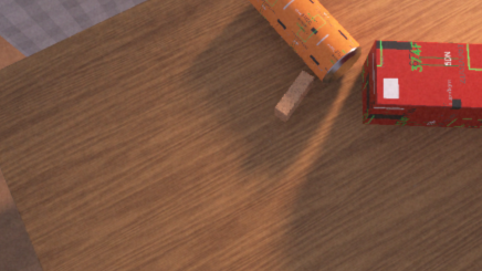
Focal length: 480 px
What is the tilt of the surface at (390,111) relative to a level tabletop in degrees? 90 degrees
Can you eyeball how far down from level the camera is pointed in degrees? 76 degrees
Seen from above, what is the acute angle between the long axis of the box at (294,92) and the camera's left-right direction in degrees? 54 degrees
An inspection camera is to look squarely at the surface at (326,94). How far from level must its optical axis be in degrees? 90 degrees
